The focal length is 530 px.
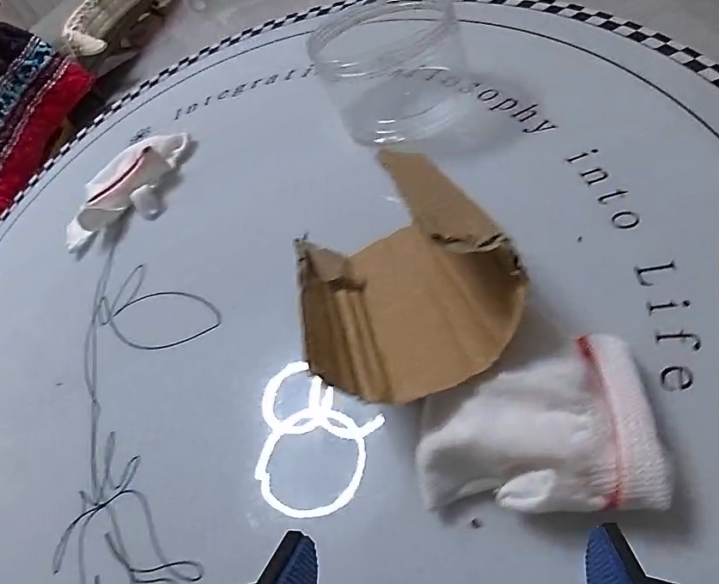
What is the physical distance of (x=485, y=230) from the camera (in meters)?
0.157

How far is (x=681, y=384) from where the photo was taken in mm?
160

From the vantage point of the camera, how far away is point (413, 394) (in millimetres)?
157

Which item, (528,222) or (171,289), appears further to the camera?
(171,289)

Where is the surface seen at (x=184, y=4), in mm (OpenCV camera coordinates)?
(-1005, -1610, 2491)

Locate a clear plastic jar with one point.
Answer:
[400, 68]

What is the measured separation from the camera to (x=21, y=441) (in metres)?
0.277

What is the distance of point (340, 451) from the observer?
194 mm

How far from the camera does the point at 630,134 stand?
24.0 cm

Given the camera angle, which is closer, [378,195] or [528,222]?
[528,222]

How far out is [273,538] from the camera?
0.600 feet

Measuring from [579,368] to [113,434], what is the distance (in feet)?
0.733

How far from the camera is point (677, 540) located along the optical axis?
13.1cm

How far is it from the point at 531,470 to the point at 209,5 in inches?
106.70

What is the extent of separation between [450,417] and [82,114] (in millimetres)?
2216

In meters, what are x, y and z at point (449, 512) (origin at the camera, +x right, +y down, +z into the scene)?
(0.030, 0.074, 0.165)

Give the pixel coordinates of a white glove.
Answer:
(551, 442)

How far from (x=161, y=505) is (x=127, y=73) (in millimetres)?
2322

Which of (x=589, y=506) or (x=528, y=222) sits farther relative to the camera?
(x=528, y=222)
